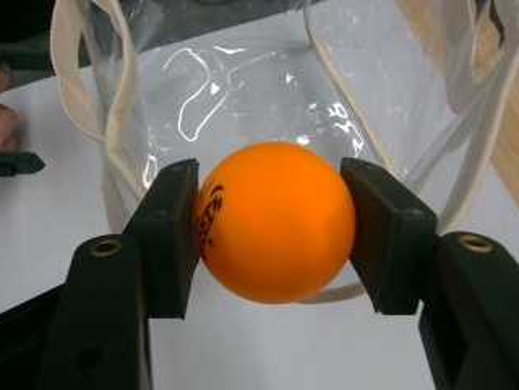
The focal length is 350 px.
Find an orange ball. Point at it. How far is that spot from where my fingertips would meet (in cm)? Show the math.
Where the fingertips would meet: pixel (272, 215), depth ~ 11.2 cm
Orange ball: pixel (274, 208), depth ~ 8.4 cm
Forward = object depth - fingertip depth = 8.4 - 11.2 = -2.8 cm
Right of the fingertips ~ -0.2 cm
Down from the fingertips ~ -0.3 cm
Total distance = sqrt(forward**2 + right**2 + down**2) = sqrt((-2.8)**2 + (-0.2)**2 + (-0.3)**2) = 2.8 cm
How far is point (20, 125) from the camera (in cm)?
38.3
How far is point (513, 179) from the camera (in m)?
0.337
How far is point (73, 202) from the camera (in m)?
0.347
